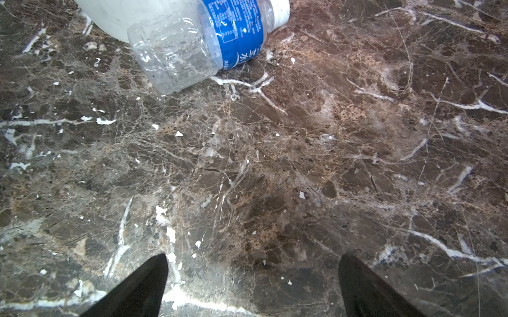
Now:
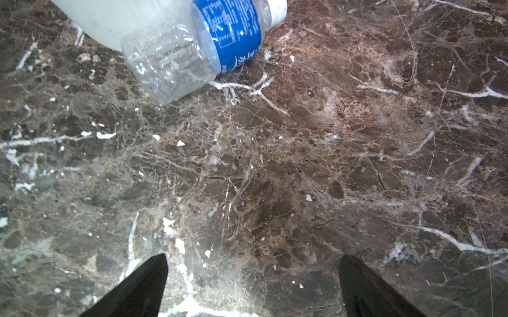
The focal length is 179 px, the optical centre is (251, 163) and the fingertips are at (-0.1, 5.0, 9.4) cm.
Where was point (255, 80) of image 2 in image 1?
[256, 78]
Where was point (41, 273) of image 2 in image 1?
[28, 253]
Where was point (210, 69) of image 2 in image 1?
[212, 63]
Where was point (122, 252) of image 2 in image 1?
[112, 238]
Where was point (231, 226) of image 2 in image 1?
[223, 218]
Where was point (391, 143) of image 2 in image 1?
[385, 147]
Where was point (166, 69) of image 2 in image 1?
[170, 59]
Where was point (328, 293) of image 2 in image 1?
[316, 291]
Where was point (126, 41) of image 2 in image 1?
[132, 29]
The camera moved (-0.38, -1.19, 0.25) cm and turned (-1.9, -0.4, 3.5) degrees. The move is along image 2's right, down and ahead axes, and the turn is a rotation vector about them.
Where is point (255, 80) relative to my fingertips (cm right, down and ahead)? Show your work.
Match in image 1: (256, 78)
Lens distortion: small, but non-square pixels can throw off triangulation
Estimated depth: about 21.2 cm
Right of the camera: about 0.5 cm
Down from the camera: about -9.3 cm
Offset = (right, down, depth) - fingertips = (0.5, -9.3, 21.2) - (-0.1, 5.0, 9.4) = (0.6, -14.3, 11.8) cm
Would the fingertips close on that exact spot? no
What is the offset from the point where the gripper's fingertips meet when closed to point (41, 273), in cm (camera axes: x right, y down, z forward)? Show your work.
Match in image 1: (28, 253)
Lens distortion: small, but non-square pixels can throw off triangulation
Estimated depth: about 17.3 cm
Right of the camera: about -20.6 cm
Down from the camera: about 9.9 cm
Offset = (right, down, depth) - fingertips = (-20.6, 9.9, 17.3) - (-0.1, 5.0, 9.4) = (-20.5, 4.9, 7.9) cm
Would the fingertips close on that exact spot? no
